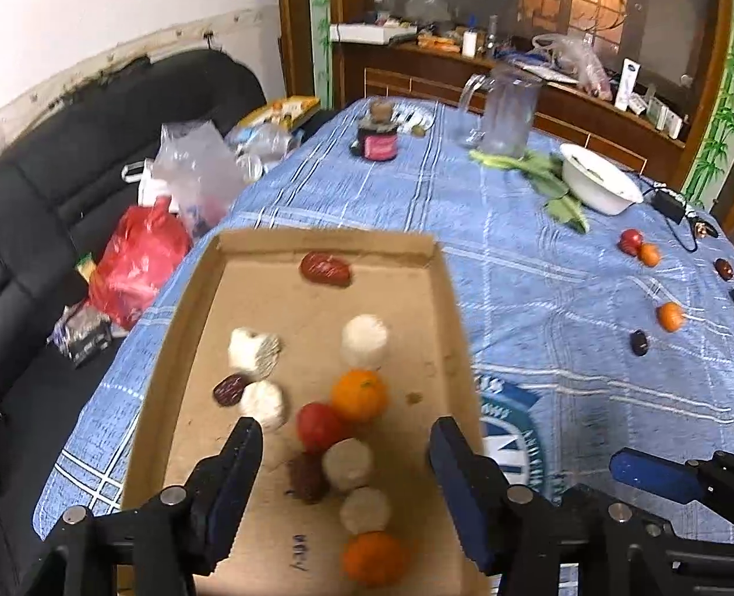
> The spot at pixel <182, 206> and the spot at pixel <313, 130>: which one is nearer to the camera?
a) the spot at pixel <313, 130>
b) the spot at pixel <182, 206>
b
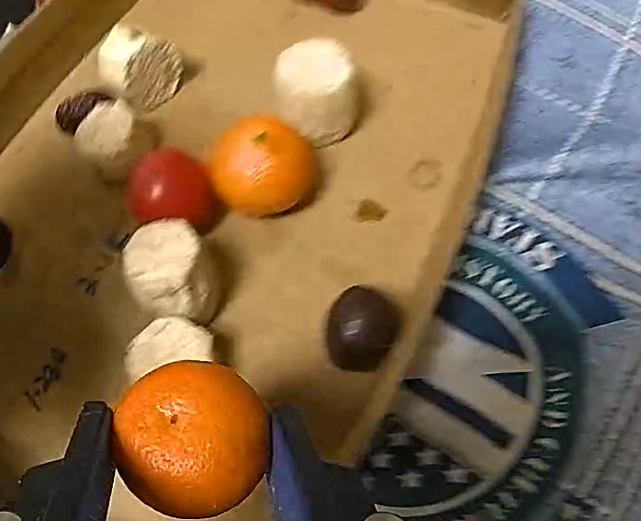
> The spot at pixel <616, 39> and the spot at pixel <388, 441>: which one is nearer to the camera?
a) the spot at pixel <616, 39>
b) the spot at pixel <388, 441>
b
